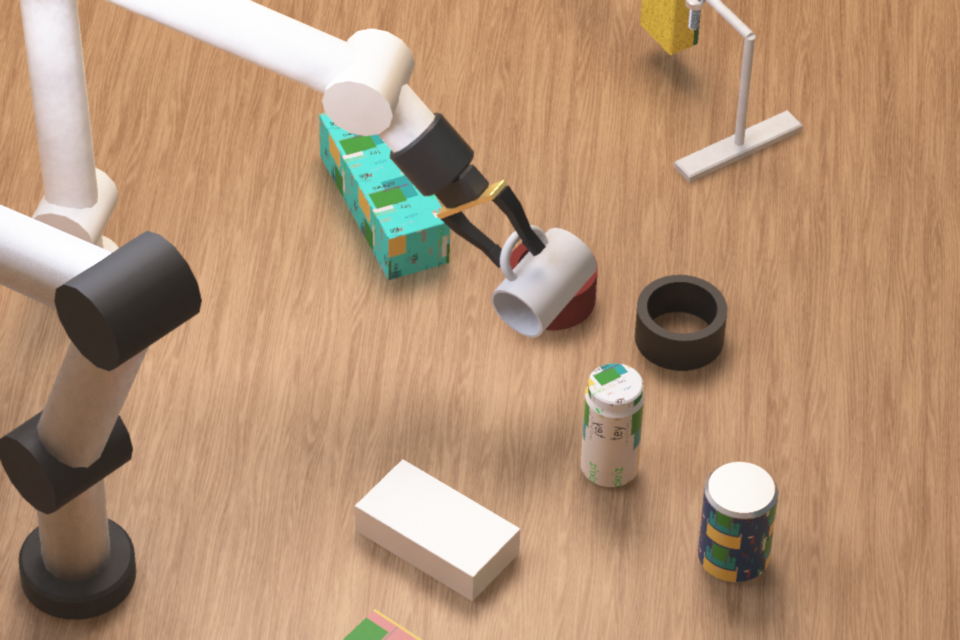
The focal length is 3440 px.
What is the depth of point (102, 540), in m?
3.413
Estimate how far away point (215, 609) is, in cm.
345.5
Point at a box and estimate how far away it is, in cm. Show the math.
Pixel: (437, 529)
Endpoints: (371, 490), (502, 568)
Apparent span = sqrt((502 - 371)^2 + (568 - 490)^2) = 152 px
True span ≈ 15.8 cm
Distance from the camera = focal length * true span / apparent span = 3440 * 15.8 / 152 = 357.6 cm
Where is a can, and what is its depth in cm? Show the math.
Pixel: (737, 521)
Endpoints: (731, 581), (744, 462)
Apparent span = sqrt((744 - 731)^2 + (581 - 462)^2) = 120 px
True span ≈ 12.4 cm
Distance from the camera = focal length * true span / apparent span = 3440 * 12.4 / 120 = 355.5 cm
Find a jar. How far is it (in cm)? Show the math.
Pixel: (612, 425)
Endpoints: (583, 422), (641, 427)
Apparent span = sqrt((641 - 583)^2 + (427 - 422)^2) = 58 px
True span ≈ 6.0 cm
Distance from the camera = focal length * true span / apparent span = 3440 * 6.0 / 58 = 355.9 cm
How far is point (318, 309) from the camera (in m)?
3.739
